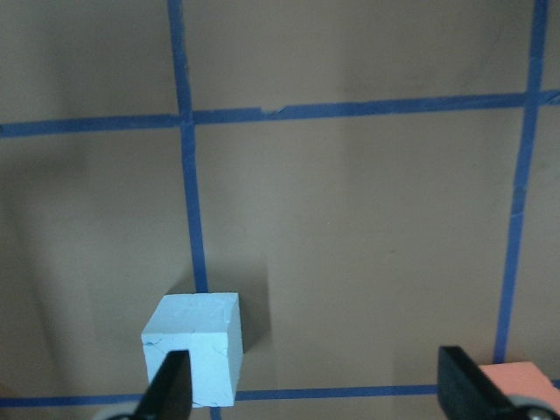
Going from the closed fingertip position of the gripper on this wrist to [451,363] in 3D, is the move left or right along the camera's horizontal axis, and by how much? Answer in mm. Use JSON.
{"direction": "right", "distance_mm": 44}

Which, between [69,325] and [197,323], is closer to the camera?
[197,323]

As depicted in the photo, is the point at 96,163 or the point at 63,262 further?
the point at 63,262

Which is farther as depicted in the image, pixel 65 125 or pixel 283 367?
pixel 283 367

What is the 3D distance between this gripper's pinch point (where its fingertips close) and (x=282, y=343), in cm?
18.9

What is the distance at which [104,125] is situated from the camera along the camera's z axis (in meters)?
0.295

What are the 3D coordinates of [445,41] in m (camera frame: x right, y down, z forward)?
(0.111, -0.114, 0.274)

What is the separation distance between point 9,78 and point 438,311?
36.8 centimetres

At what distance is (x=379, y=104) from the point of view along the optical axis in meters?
0.286

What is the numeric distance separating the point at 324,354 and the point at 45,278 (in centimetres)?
23.7

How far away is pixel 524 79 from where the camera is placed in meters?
0.279

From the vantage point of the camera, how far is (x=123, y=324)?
0.340 meters

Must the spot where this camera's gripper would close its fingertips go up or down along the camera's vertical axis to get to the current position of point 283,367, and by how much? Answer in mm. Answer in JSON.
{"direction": "down", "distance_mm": 76}

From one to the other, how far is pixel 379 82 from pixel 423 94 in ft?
0.105

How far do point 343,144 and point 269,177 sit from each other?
0.059m

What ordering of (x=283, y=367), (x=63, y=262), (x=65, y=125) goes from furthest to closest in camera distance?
(x=283, y=367), (x=63, y=262), (x=65, y=125)

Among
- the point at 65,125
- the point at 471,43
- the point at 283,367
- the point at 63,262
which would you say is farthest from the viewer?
the point at 283,367

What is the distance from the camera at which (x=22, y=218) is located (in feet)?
1.036

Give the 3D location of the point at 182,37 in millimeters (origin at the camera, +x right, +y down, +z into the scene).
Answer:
(-68, -118, 277)

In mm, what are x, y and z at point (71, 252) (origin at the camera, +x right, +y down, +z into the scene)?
(-167, 34, 323)

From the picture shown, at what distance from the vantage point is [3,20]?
0.277 m

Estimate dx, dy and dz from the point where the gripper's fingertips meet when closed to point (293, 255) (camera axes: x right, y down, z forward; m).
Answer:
(-0.003, -0.022, 0.159)

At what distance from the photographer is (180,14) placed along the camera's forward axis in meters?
0.273

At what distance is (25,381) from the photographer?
0.357m

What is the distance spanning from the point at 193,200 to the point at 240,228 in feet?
0.135

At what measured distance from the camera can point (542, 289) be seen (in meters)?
0.323

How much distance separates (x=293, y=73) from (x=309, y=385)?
0.256 m
